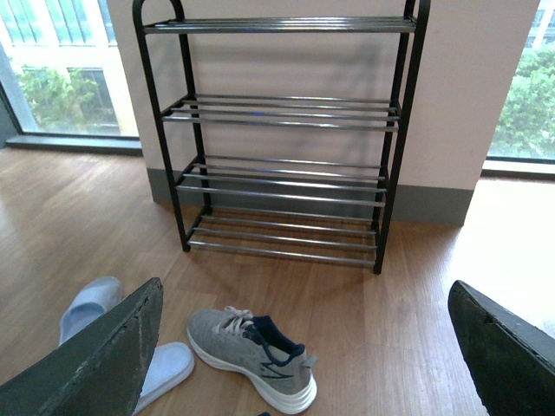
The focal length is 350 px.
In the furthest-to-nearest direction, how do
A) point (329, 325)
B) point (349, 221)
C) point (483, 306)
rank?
1. point (349, 221)
2. point (329, 325)
3. point (483, 306)

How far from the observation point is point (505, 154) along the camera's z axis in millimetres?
1270

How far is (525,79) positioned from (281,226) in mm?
954

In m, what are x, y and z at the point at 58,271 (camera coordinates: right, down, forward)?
(-0.554, 0.151, 0.865)

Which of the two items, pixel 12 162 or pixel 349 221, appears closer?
pixel 349 221

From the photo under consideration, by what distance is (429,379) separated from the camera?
24.42 inches

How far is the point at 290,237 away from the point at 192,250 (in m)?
0.265

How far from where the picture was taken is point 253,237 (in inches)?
37.36

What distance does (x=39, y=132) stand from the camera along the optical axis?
65.56 inches

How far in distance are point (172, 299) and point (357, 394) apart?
0.437m

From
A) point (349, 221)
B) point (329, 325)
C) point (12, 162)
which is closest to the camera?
point (329, 325)

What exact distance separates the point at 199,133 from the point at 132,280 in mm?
424

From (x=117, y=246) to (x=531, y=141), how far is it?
1423mm

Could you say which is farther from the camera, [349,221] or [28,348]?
[349,221]

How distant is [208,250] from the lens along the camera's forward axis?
927 millimetres

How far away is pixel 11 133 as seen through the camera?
62.23 inches

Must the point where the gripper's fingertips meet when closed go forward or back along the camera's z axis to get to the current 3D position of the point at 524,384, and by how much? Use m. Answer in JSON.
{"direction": "back", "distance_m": 0.028}

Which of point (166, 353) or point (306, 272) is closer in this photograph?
point (166, 353)

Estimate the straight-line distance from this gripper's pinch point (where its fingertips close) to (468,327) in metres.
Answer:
0.044

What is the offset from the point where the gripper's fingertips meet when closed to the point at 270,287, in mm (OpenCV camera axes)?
(-26, 153, 706)

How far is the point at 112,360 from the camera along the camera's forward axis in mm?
73

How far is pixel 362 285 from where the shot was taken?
0.804 meters

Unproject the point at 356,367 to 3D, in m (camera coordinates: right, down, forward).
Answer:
(0.148, 0.290, 0.642)

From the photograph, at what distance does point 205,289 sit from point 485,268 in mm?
681

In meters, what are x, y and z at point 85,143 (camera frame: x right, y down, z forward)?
(-0.849, -0.303, 1.513)

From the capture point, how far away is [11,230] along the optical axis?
1013 millimetres

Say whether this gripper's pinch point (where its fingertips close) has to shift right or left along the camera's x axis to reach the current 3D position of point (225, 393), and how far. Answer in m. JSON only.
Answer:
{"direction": "left", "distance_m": 0.099}
